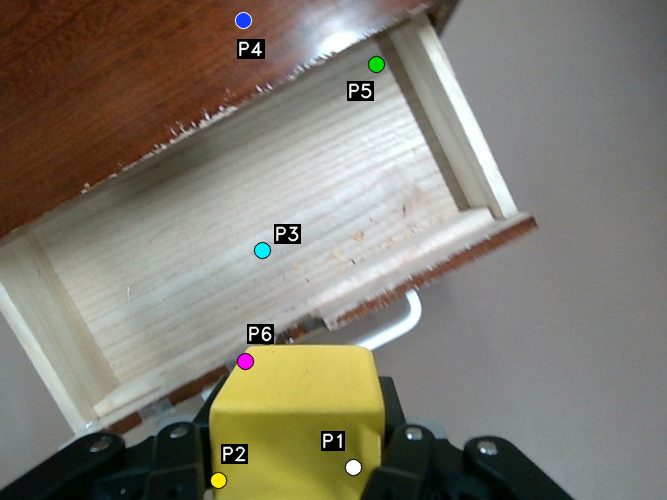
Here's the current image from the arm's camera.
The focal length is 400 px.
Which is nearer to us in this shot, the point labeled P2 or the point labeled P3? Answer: The point labeled P2.
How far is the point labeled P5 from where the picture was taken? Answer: Roughly 29.3 centimeters.
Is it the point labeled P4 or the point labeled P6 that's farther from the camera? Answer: The point labeled P4.
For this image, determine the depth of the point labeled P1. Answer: Roughly 11.4 centimeters.
